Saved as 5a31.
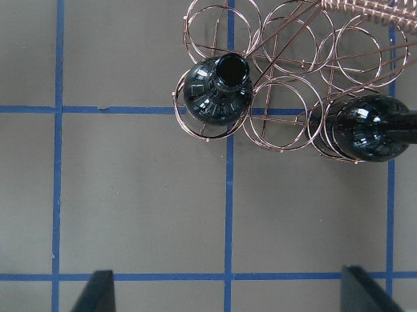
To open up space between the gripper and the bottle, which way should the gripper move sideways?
left

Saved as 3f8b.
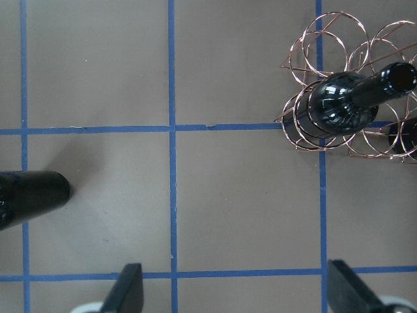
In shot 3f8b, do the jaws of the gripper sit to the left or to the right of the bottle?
left

